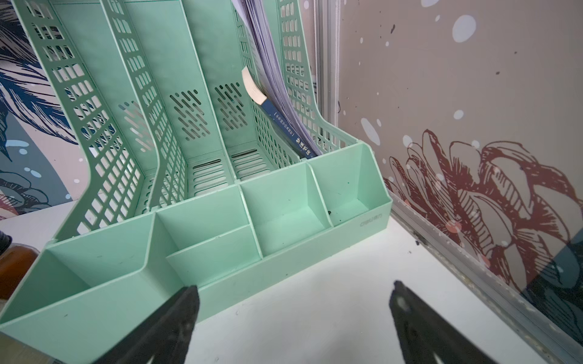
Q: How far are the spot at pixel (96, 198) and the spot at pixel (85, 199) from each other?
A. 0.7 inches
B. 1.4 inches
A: A
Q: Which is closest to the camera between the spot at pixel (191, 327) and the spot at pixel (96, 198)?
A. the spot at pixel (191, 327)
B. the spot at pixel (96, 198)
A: A
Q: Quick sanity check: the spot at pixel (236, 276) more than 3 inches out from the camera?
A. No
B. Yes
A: B
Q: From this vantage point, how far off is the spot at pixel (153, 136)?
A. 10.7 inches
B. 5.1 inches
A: A
